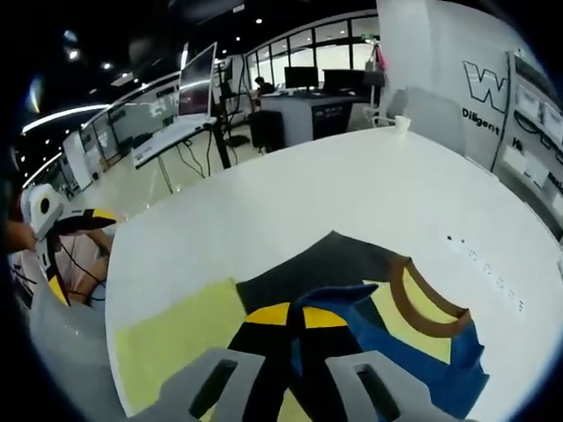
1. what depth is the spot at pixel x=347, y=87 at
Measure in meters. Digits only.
2.157
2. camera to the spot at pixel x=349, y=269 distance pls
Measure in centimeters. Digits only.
21.9
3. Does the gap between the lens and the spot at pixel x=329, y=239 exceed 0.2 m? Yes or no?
Yes
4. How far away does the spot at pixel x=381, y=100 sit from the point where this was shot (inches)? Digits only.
72.0
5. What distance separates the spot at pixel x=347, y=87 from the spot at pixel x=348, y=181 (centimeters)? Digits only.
268.7
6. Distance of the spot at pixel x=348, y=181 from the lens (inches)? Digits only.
14.7
